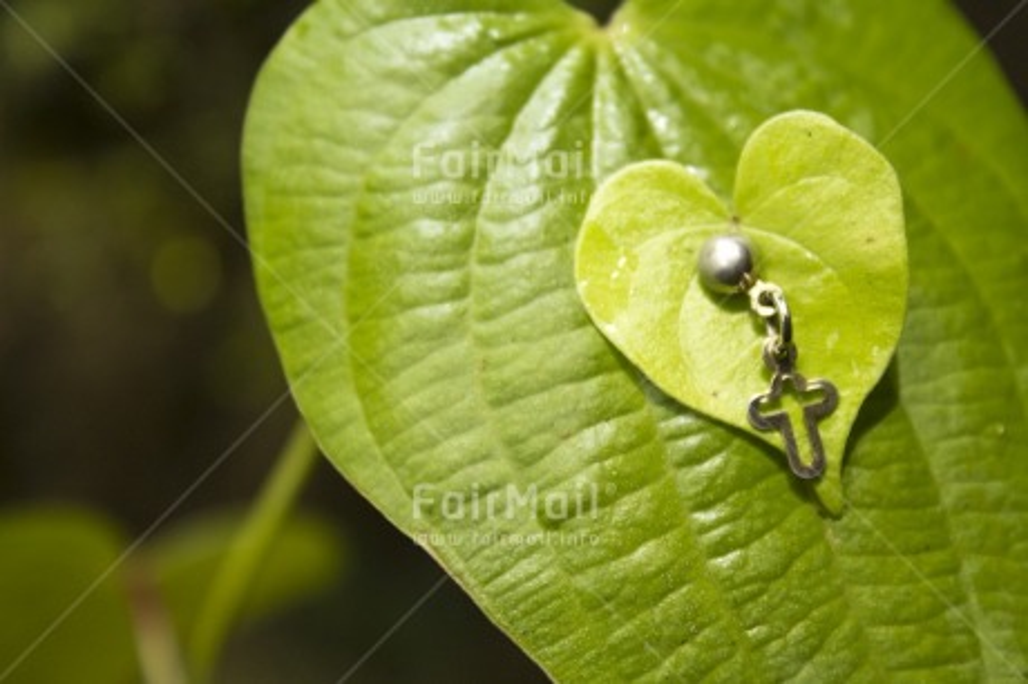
**Could you tell me whether the silver cross pendant near x=787, y=421 would fit into a gap 0.02 m wide? (Y/N)**
Y

**Could you tell me whether the green heart-shaped leaf near x=798, y=251 would fit into a gap 0.079 m wide? (Y/N)**
Y

**What is the distance between the silver cross pendant near x=787, y=421 and the green heart-shaped leaf near x=798, y=251, measured point to point? Report lengths in m. A rough figure will do. Tell me briefly.**
approx 0.02 m

